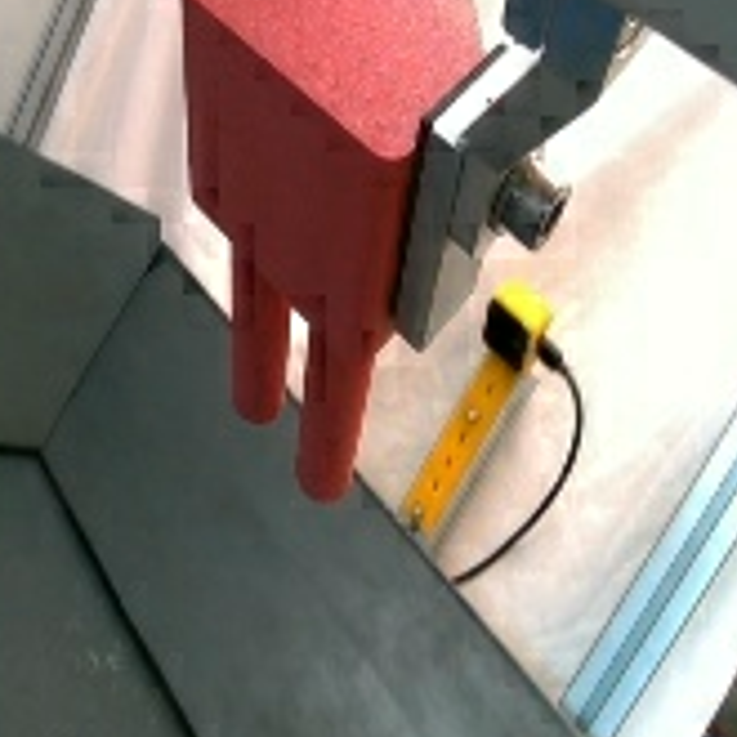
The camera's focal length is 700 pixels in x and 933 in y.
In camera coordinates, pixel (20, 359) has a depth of 57.4 cm.
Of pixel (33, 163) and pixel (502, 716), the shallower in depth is pixel (502, 716).
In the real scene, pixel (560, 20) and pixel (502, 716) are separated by 47.2 cm, point to point.
